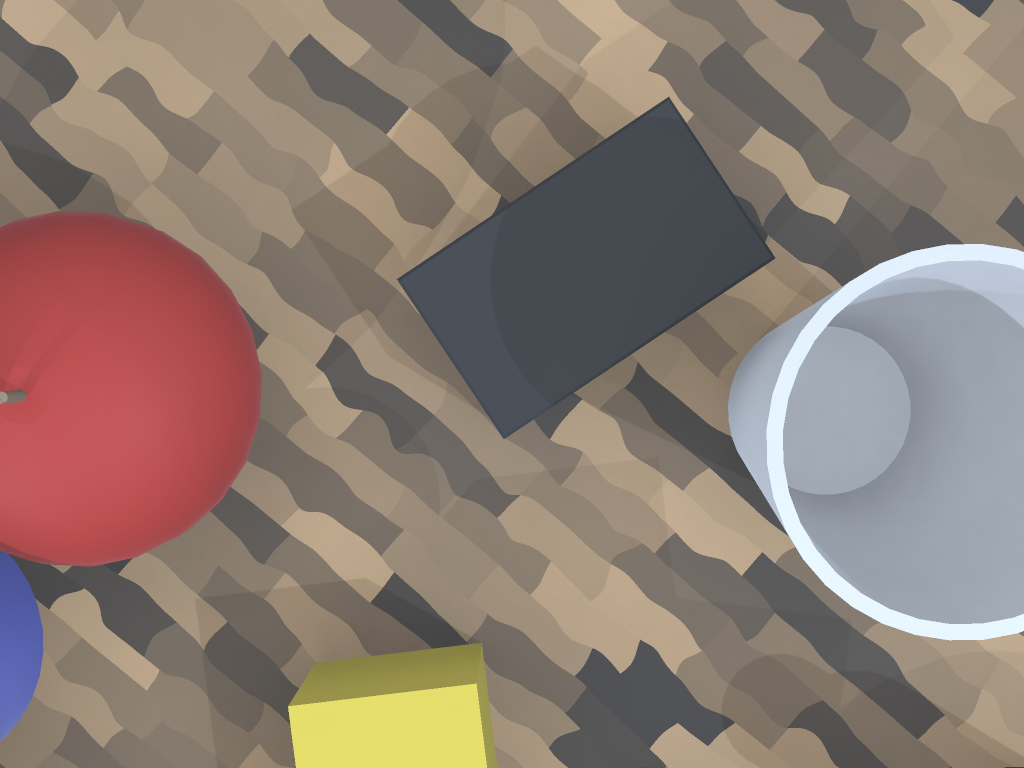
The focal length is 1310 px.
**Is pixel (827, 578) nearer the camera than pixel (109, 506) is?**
yes

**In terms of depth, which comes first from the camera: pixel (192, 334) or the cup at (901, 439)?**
pixel (192, 334)

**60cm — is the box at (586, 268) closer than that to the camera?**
yes

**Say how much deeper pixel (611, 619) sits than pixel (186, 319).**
6.4cm

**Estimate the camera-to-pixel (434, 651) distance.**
35.1cm

